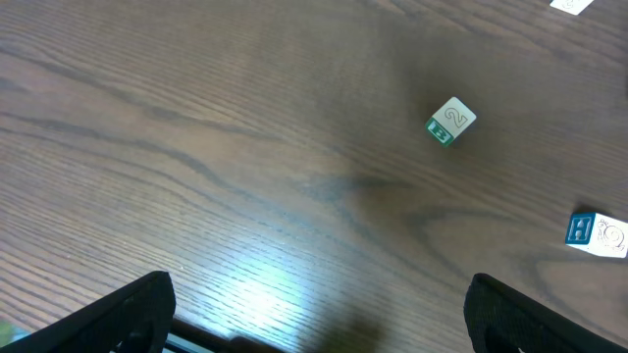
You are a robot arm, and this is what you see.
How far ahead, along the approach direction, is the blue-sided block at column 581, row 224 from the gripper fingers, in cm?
Something like 16.9 cm.
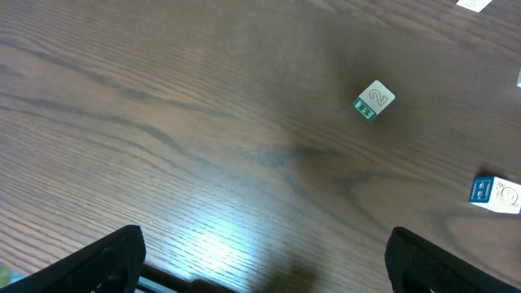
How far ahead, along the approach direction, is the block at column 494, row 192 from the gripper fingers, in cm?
Something like 15.1 cm.
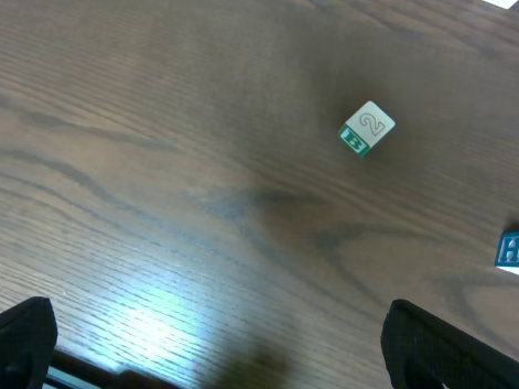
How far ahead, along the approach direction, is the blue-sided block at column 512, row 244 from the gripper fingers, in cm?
Something like 16.9 cm.
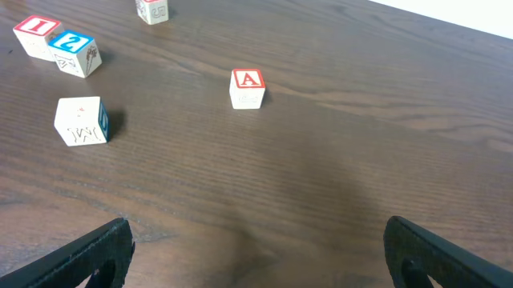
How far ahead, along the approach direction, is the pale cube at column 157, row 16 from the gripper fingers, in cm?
Something like 30.2 cm.
